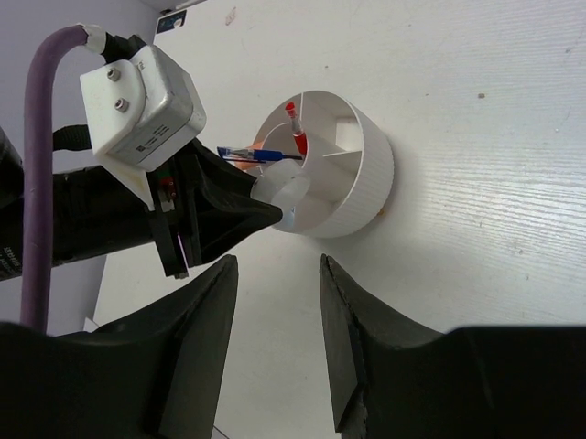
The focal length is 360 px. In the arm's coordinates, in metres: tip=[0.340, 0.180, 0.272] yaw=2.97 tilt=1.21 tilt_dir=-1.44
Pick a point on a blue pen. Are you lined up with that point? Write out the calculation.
Blue pen: at (236, 153)
Where the gripper would land if lowered straight down: (453, 288)
Offset right in the image ≈ -0.147 m
Offset up in the image ≈ 0.126 m
Image right, in the arm's axes = (cos(yaw), sin(yaw)) = (cos(2.97), sin(2.97)) = (-0.985, 0.171)
Image up, in the arm's axes = (-sin(yaw), cos(yaw)) = (-0.171, -0.985)
Move = offset right * image right + offset up * image up = -0.147 * (-0.985, 0.171) + 0.126 * (-0.171, -0.985) = (0.123, -0.149) m
Goal = tip + move = (0.340, 0.180) + (0.123, -0.149) = (0.463, 0.031) m
Length of the move = sqrt(0.123^2 + (-0.149)^2) = 0.193 m
Lined up (within 0.02 m)? 0.193 >= 0.02, so no
